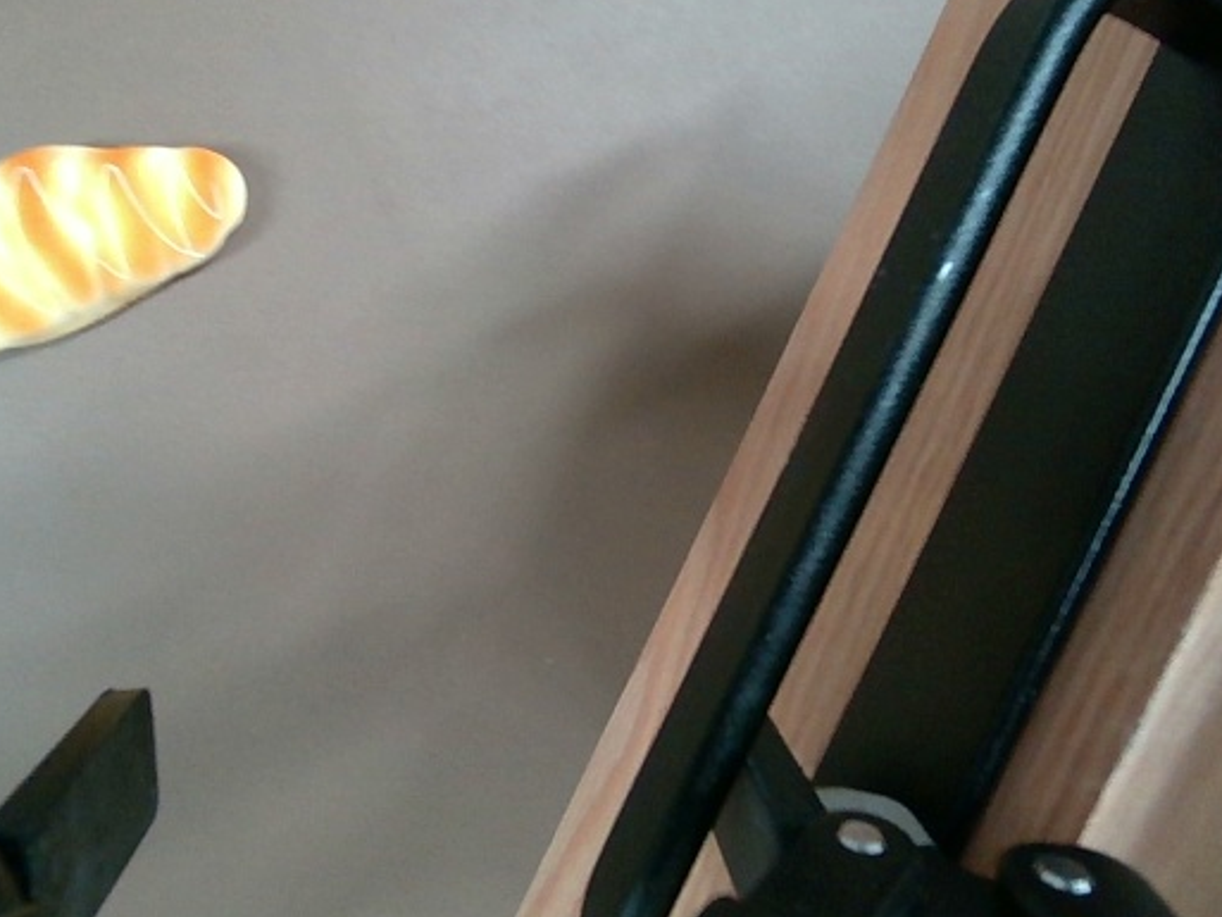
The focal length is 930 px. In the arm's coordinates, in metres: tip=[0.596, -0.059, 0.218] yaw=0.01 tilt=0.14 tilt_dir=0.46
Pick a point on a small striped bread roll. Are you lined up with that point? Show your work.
Small striped bread roll: at (60, 234)
Where the gripper would land: (390, 438)
Gap right in the picture ~ -0.110 m
Gap up in the picture ~ 0.080 m
Picture right, in the arm's axes = (cos(yaw), sin(yaw)) = (cos(0.01), sin(0.01)) = (1.000, 0.010)
Picture up, in the arm's axes = (-sin(yaw), cos(yaw)) = (-0.010, 1.000)
Move = gap right * picture right + gap up * picture up = -0.110 * (1.000, 0.010) + 0.080 * (-0.010, 1.000) = (-0.111, 0.079) m
New position = tip + move = (0.596, -0.059) + (-0.111, 0.079) = (0.485, 0.020) m
Distance to move = sqrt((-0.111)**2 + 0.079**2) = 0.136 m
Lined up (within 0.02 m)? 0.136 >= 0.02, so no
